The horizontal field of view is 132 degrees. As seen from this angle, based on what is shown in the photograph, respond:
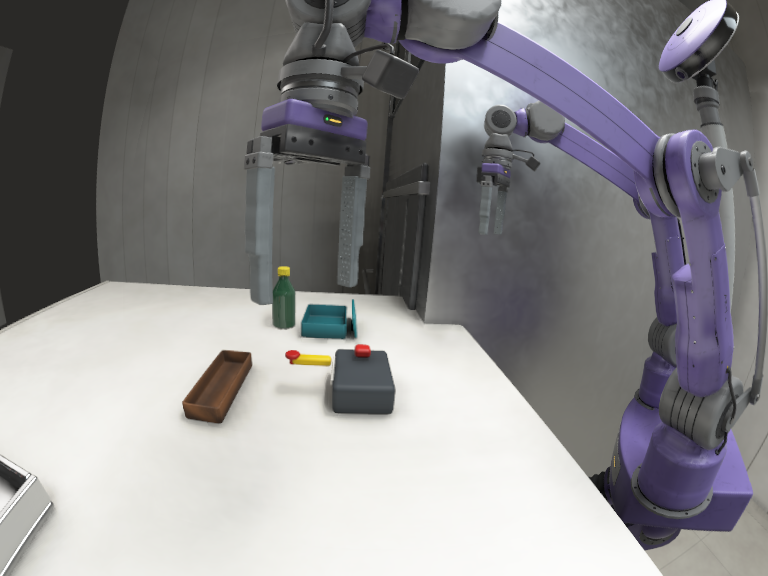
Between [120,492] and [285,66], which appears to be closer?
[285,66]

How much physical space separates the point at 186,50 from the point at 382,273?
1993 millimetres

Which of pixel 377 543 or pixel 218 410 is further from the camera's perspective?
pixel 218 410

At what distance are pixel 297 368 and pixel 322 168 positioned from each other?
155.1 cm

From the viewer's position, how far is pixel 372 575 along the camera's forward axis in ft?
0.70

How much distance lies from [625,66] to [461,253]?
0.88m

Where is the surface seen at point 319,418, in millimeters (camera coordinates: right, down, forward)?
(-91, 185, 441)

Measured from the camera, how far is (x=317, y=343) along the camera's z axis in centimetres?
68.8

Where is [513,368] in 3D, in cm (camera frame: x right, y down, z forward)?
(38.7, 24.1, 92.4)

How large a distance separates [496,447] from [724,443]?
14.60 inches

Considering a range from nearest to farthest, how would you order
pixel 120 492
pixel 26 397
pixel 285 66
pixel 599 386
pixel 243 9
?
1. pixel 285 66
2. pixel 120 492
3. pixel 26 397
4. pixel 599 386
5. pixel 243 9

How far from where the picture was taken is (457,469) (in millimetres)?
357

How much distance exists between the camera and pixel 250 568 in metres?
0.20

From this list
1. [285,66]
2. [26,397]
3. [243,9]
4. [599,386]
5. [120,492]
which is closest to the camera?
[285,66]

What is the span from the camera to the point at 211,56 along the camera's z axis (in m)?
1.57

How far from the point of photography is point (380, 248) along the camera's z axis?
6.415ft

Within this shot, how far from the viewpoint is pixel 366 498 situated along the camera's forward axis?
12.07 inches

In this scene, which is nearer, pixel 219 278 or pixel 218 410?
pixel 218 410

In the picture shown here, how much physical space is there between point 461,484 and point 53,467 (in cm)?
50.6

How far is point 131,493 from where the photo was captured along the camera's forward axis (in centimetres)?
23.8

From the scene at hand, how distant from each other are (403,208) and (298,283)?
109.1 cm

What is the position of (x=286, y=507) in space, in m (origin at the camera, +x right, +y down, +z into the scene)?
(-0.100, 0.226, 0.280)

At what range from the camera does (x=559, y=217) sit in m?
0.82
